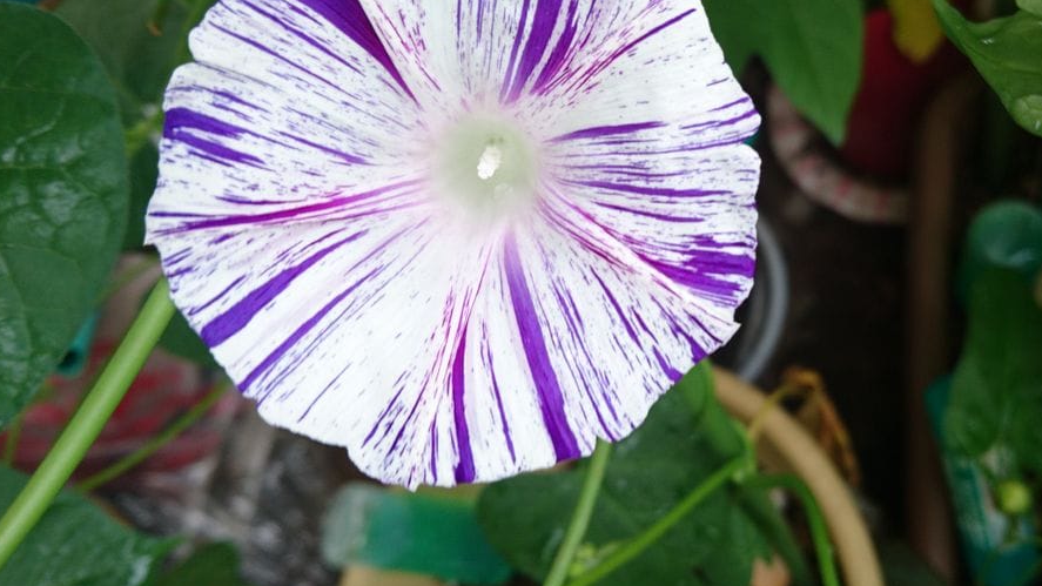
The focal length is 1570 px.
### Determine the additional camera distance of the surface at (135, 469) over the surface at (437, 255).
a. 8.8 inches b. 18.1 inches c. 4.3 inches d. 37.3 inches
a

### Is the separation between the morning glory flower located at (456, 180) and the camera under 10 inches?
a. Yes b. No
a

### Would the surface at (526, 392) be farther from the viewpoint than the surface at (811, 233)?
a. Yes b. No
b

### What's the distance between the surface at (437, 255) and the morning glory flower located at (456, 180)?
0.4 inches

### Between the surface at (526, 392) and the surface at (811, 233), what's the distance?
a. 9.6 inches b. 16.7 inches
a

